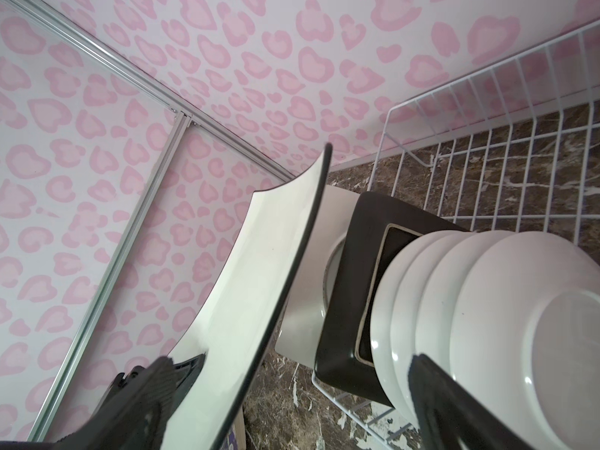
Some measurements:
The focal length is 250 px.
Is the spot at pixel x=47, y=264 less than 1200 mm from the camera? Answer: yes
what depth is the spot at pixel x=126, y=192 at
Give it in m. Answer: 0.645 m
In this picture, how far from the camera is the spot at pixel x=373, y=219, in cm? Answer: 28.0 cm
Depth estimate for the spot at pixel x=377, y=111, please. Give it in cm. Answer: 52.6 cm
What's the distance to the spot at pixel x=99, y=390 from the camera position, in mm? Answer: 609 mm
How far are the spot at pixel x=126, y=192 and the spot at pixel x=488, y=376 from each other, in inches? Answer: 30.4 in
